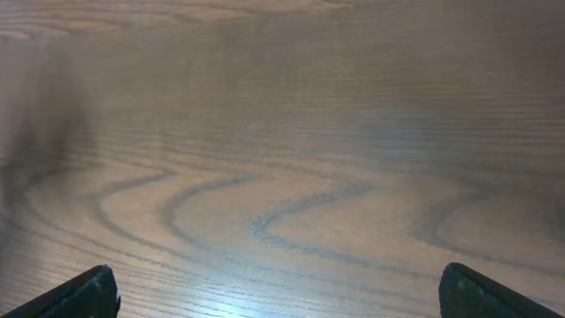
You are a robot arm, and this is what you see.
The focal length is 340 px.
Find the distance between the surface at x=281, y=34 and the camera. 348 mm
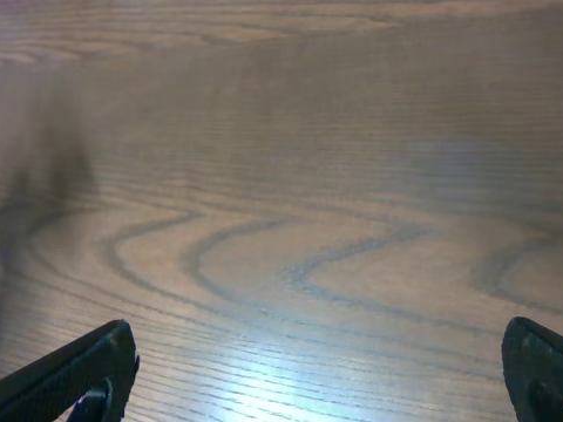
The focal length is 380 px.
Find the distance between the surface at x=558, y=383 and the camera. 70 mm
